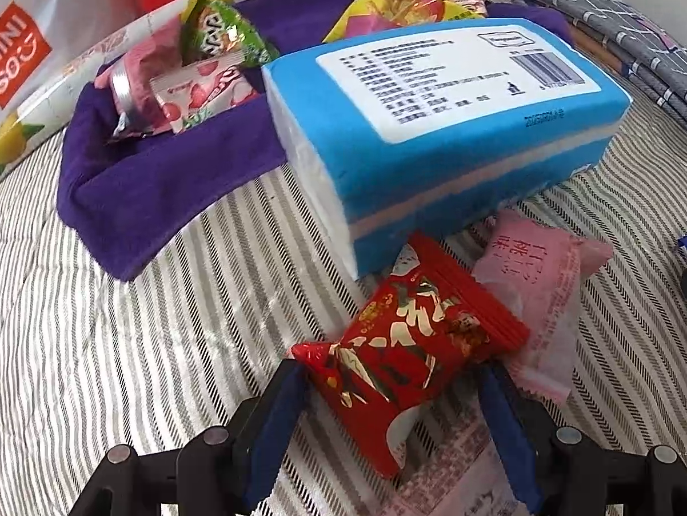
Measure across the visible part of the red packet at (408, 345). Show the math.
Actual size ~ 6.4 cm
Edge pixels: (338, 417), (473, 279)
Apparent size = sqrt((473 - 338)**2 + (417 - 279)**2) = 193 px
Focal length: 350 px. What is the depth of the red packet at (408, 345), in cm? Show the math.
Distance from the camera = focal length * actual size / apparent size = 350 * 6.4 / 193 = 11.6 cm
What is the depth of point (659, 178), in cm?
17.9
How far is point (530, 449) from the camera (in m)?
0.070
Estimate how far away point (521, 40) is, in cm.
13.7
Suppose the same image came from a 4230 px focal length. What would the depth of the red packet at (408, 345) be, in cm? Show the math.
Distance from the camera = focal length * actual size / apparent size = 4230 * 6.4 / 193 = 140.3 cm
